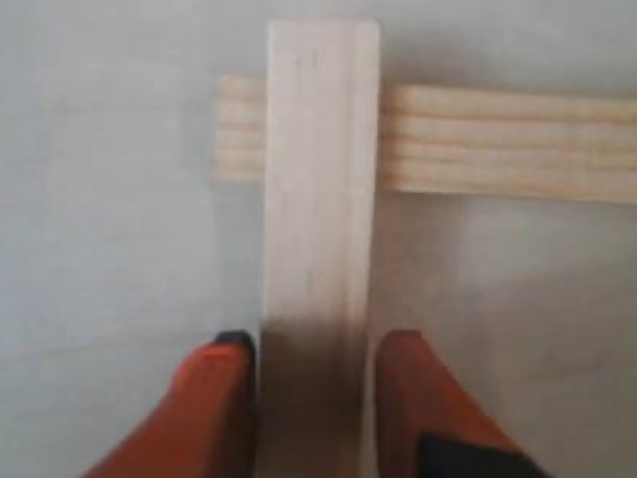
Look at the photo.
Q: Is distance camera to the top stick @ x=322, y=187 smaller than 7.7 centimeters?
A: Nope.
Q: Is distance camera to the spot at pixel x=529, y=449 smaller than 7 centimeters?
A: Nope.
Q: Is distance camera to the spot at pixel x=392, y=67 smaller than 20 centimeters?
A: Yep.
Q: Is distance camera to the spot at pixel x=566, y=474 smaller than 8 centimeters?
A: Nope.
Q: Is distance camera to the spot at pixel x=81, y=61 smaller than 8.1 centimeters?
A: Nope.
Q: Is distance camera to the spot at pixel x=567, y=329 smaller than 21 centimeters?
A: Yep.
